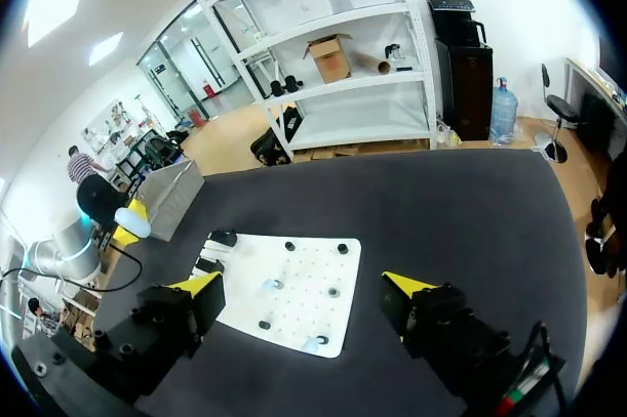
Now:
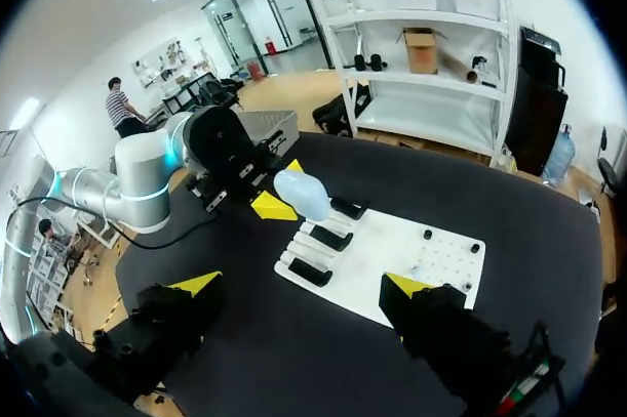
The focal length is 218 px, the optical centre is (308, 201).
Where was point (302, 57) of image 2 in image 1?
[239, 93]
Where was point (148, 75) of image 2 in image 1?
[98, 141]
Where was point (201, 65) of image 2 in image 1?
[145, 122]
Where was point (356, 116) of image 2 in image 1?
[288, 140]
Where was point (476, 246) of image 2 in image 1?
[342, 246]
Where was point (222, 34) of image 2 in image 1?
[158, 87]
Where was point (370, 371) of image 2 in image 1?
[255, 381]
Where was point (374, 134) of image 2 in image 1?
[309, 153]
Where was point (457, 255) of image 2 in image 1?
[323, 260]
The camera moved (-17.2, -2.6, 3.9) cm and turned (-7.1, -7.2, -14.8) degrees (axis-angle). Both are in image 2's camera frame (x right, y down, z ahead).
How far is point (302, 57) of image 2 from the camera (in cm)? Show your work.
In image 1: (239, 93)
Lens distortion: too large to triangulate
Depth by eye ≈ 331.0 cm
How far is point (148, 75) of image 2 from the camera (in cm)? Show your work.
In image 1: (98, 141)
Lens distortion: too large to triangulate
Depth by eye ≈ 255.1 cm
